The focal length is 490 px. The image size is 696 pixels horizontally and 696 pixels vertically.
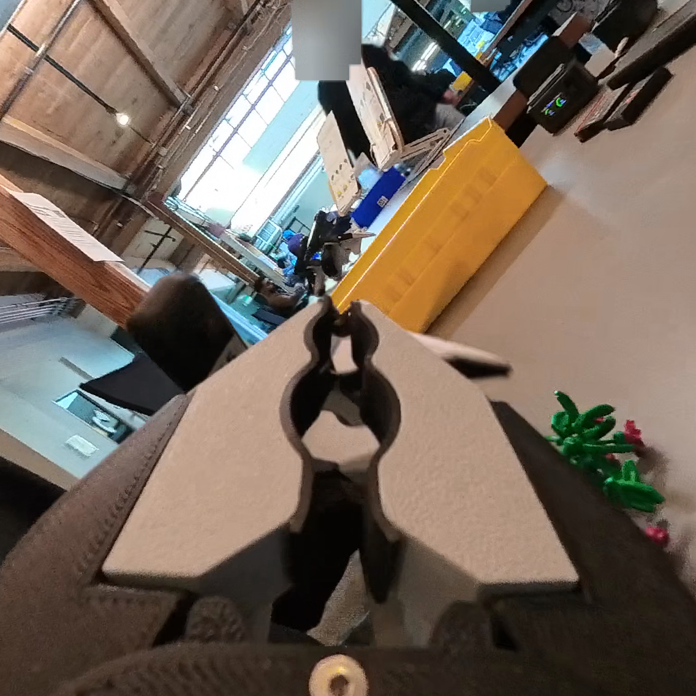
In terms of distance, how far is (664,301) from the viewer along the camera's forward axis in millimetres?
260

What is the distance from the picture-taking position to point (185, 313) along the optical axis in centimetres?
25.1

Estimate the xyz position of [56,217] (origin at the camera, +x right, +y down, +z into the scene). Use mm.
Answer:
(-1191, -529, 1992)

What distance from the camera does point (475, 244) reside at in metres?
0.563

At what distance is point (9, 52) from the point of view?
138.04 inches

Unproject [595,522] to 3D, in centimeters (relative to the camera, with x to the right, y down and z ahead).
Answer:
(3.6, 2.5, 7.2)

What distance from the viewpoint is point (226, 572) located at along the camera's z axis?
0.214 ft

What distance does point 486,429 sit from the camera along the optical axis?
8.8 cm

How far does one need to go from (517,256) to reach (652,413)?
30.1 centimetres

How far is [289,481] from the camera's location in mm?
77

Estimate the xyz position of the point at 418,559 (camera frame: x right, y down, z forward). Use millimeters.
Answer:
(10, 29, 68)

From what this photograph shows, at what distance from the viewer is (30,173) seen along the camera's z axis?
15.344ft

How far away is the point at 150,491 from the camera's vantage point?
7.5cm

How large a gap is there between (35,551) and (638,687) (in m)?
0.076
